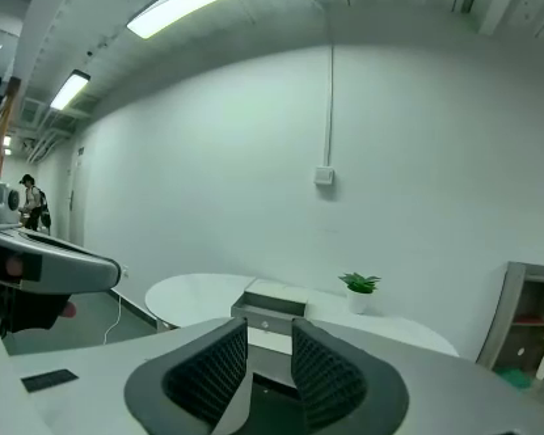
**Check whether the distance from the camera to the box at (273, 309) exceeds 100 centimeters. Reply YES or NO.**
NO

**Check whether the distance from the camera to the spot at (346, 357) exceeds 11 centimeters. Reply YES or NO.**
NO

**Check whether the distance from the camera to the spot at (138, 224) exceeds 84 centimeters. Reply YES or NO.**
YES

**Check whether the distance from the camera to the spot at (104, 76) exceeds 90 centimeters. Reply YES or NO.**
YES

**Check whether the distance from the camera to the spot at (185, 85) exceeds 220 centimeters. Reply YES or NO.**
NO

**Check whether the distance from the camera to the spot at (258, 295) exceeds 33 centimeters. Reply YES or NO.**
YES

